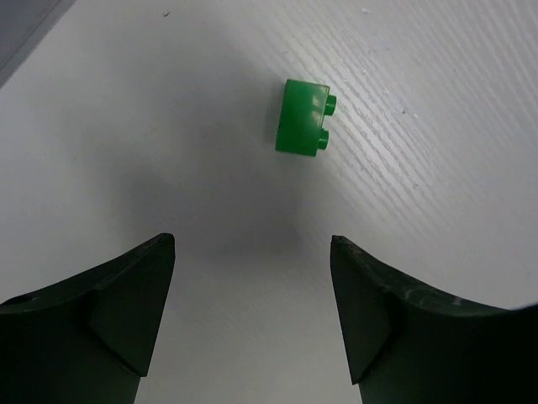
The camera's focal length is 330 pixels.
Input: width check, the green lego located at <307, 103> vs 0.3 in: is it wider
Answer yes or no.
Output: yes
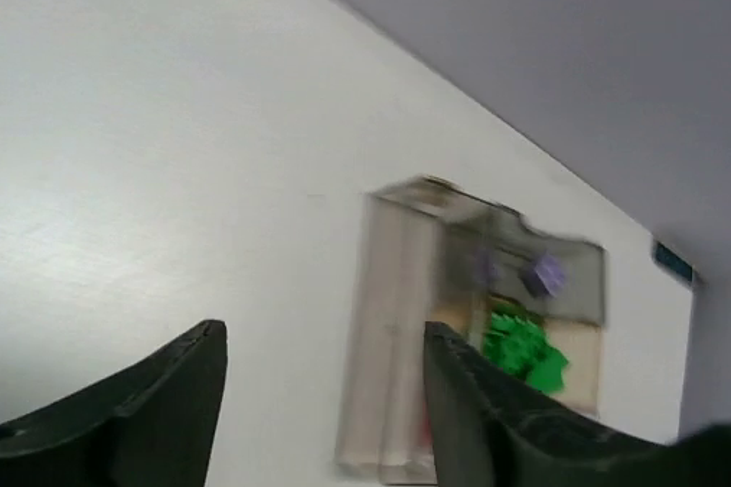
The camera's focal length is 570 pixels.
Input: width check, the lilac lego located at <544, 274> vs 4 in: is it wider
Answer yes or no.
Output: no
